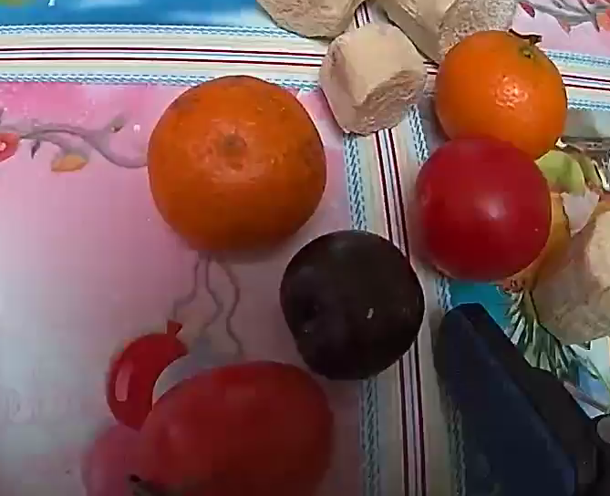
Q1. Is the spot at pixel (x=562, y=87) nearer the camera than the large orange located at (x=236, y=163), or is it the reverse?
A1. large orange located at (x=236, y=163)

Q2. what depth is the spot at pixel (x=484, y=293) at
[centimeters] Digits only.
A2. 12.9

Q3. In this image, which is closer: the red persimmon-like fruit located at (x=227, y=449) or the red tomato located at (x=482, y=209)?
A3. red persimmon-like fruit

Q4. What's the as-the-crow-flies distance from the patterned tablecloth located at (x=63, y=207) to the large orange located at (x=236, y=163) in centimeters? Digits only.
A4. 4.7

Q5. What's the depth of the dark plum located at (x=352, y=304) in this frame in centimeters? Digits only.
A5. 10.0

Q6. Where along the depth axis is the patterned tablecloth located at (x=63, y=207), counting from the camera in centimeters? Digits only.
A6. 12.0

